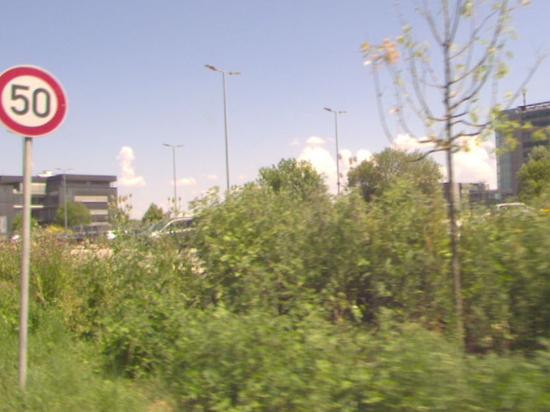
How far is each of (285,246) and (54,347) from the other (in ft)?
8.46

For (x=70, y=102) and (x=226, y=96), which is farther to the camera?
(x=226, y=96)

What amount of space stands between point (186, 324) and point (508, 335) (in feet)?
9.50

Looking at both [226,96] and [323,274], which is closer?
[323,274]

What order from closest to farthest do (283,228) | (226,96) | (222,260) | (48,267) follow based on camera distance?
(222,260)
(283,228)
(48,267)
(226,96)

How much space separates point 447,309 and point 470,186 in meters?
2.27

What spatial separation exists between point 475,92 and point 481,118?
0.98 metres

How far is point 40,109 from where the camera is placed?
19.6ft

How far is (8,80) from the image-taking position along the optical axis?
5.89 meters

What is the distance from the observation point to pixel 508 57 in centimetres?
580

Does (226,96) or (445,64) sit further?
(226,96)

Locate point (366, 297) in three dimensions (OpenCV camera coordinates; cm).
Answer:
(112, 107, 795)

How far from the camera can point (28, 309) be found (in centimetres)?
895

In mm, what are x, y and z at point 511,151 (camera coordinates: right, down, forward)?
(2647, -587, 7178)

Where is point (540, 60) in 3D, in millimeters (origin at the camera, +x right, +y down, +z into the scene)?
(2605, -1371, 6276)

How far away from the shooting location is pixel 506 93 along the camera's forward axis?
20.8ft

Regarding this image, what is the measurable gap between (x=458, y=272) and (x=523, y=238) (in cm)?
71

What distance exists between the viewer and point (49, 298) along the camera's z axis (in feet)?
32.4

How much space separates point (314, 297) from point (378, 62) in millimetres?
2439

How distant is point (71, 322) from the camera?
8.42 meters

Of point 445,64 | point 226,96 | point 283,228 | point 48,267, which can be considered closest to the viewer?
point 445,64

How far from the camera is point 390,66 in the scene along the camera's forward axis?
5.77 metres

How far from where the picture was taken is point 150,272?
8.24 metres
